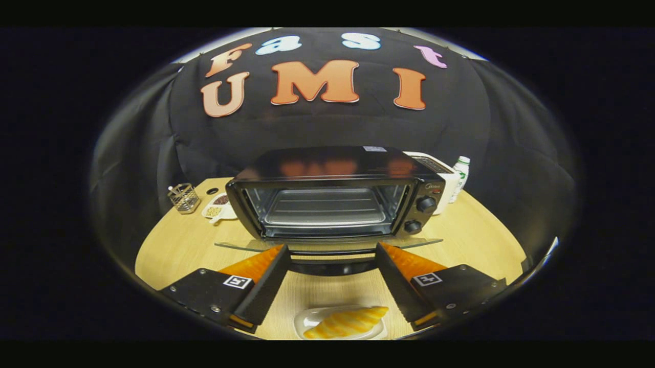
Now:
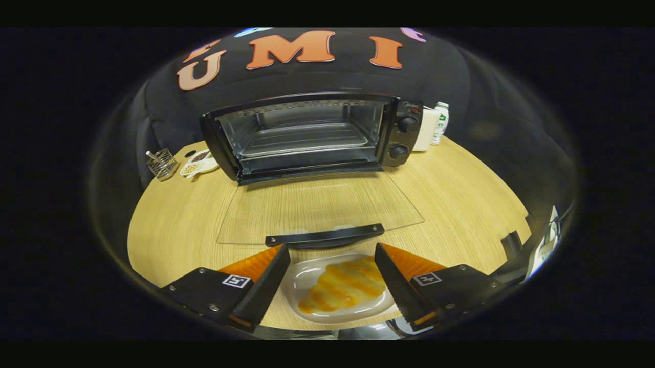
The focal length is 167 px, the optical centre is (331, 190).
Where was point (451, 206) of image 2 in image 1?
hidden
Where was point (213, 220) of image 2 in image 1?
hidden
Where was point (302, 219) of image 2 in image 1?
[316, 286]
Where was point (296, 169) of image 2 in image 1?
[316, 239]
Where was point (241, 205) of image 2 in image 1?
hidden
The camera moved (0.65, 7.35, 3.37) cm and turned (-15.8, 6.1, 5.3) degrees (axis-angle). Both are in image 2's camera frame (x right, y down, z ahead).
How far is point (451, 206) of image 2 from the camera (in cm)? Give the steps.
Same point in image 1: hidden, so can't triangulate
Depth ≈ 27.9 cm
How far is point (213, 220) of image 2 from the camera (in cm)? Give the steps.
Same point in image 1: hidden, so can't triangulate
Depth ≈ 25.3 cm
